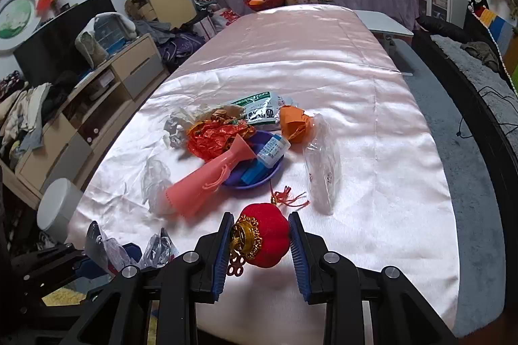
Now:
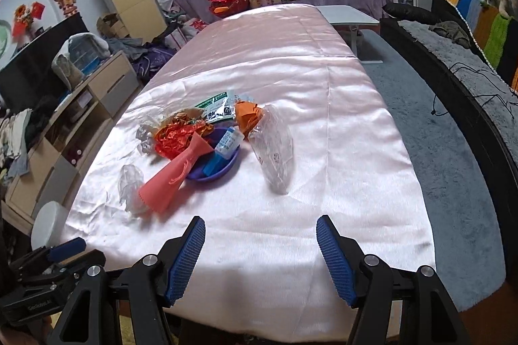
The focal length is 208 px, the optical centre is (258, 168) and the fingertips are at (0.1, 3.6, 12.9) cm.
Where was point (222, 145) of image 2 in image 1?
[267, 152]
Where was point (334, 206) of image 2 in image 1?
[378, 234]
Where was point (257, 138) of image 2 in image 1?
[314, 154]
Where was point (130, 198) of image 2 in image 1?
[156, 199]
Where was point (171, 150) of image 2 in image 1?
[206, 150]
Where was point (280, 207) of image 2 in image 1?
[324, 229]
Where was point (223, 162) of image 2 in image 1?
[266, 171]
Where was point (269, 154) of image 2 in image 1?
[323, 173]
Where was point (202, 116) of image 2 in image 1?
[241, 115]
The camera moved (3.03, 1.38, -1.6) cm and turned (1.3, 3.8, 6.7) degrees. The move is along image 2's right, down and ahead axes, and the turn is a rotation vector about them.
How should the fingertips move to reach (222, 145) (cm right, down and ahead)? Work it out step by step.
Match in image 1: (267, 152)
Lens distortion: small
Corrected for the turn = (267, 152) rotated by (-1.3, -3.8, -6.7) degrees = (252, 157)
Disparity in x = 252 − 222 = 30 px
Pixels from centre = 252 − 258 = -6 px
Depth = (focal length × move right − pixels from centre × move ahead) / disparity = (208 × 3.03 − (-6) × (-1.6)) / 30 = (630.24 − 9.6) / 30 = 620.64 / 30 = 20.7 cm
Right of the camera = (x − centre x) × depth / focal length = (222 − 258) × 20.7 / 208 = -3.6 cm
Down from the camera = (y − centre y) × depth / focal length = (145 − 168) × 20.7 / 208 = -2.3 cm
Offset = (right, down, depth) − fingertips = (-3.6, -2.3, 20.7) − (0.1, 3.6, 12.9) = (-3.7, -5.9, 7.8) cm
Would closing now pinch that exact spot? no
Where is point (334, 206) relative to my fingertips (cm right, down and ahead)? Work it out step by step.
Match in image 1: (378, 234)
Lens distortion: too large to triangulate
Depth by eye ≈ 16.5 cm
Right of the camera ≈ 6.4 cm
Down from the camera ≈ 3.2 cm
Offset = (right, down, depth) − fingertips = (6.4, 3.2, 16.5) − (0.1, 3.6, 12.9) = (6.3, -0.4, 3.6) cm
Would closing now pinch that exact spot? no
